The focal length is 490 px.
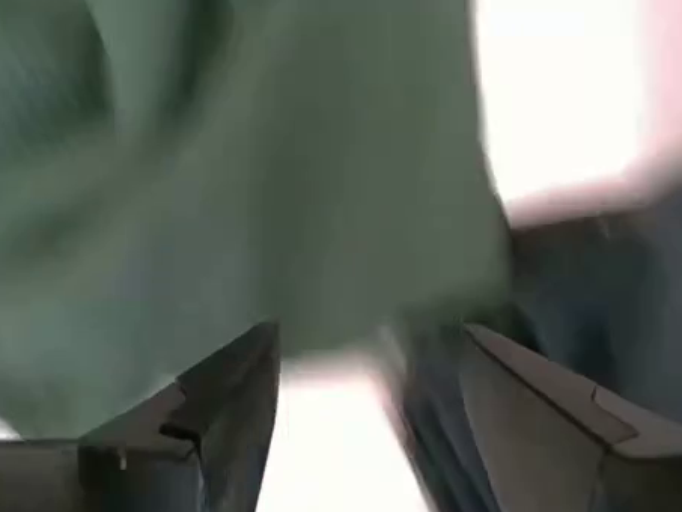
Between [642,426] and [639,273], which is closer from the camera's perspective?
[642,426]

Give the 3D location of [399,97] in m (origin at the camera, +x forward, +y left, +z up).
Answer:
(0.204, -0.024, 0.066)

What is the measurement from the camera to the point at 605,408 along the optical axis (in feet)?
0.224

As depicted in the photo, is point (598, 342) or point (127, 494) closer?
point (127, 494)

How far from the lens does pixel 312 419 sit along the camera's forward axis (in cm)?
20.4

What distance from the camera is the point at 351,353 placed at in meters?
0.198

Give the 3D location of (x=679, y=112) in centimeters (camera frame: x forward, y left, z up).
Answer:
(21.6, -14.7, 6.2)

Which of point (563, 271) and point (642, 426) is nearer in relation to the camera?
point (642, 426)

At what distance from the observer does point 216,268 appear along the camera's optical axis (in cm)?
19.3

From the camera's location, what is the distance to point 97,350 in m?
0.189

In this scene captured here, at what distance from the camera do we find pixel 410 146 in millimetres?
204

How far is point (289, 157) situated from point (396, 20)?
0.074 m

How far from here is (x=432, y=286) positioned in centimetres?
20.0

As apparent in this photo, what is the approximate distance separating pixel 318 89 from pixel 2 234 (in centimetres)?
14.4

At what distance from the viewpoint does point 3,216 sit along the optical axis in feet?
0.640

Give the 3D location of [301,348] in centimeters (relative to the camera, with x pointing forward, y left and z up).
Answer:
(19.7, 1.6, -3.7)

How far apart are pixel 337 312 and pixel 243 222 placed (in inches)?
2.08

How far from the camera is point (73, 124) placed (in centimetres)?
20.0

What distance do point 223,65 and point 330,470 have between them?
17.6 cm

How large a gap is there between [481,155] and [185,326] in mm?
140

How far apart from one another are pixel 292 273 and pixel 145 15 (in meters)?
0.124
